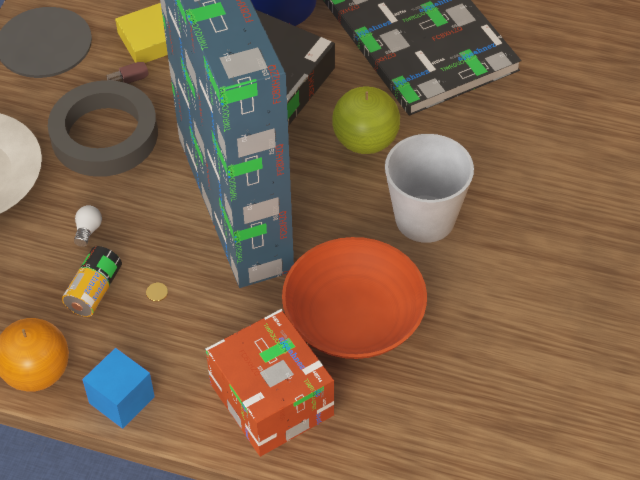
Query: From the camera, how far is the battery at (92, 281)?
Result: From the lens, the battery at (92, 281) is about 1.34 m away.
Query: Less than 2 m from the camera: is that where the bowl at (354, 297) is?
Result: Yes.
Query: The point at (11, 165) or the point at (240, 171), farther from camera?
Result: Of the point at (11, 165) and the point at (240, 171), the one with the larger depth is the point at (11, 165).
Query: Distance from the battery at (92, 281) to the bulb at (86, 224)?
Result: The bulb at (86, 224) and the battery at (92, 281) sit about 0.08 m from each other.
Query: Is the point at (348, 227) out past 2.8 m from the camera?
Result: No.
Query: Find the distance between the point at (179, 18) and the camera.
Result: Along the camera's viewing axis, the point at (179, 18) is 1.24 m out.
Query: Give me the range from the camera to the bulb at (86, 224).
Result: The bulb at (86, 224) sits 1.39 m from the camera.
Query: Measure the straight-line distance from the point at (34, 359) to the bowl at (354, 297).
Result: The distance from the point at (34, 359) to the bowl at (354, 297) is 0.31 m.
